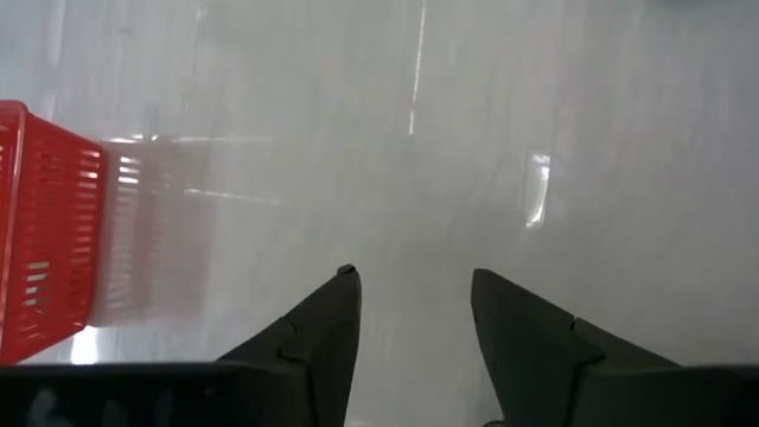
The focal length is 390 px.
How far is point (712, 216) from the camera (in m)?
0.175
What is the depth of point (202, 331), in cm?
24.0
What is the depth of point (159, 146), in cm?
25.2
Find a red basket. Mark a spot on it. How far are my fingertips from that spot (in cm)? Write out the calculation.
Where the fingertips would meet: pixel (418, 284), depth ≈ 11.0 cm
Red basket: pixel (51, 160), depth ≈ 22.5 cm
Forward = object depth − fingertip depth = 22.5 − 11.0 = 11.5 cm
Right of the fingertips ≈ -20.7 cm
Down from the fingertips ≈ -5.3 cm
Total distance = √(forward² + right² + down²) = √(11.5² + (-20.7)² + (-5.3)²) = 24.3 cm
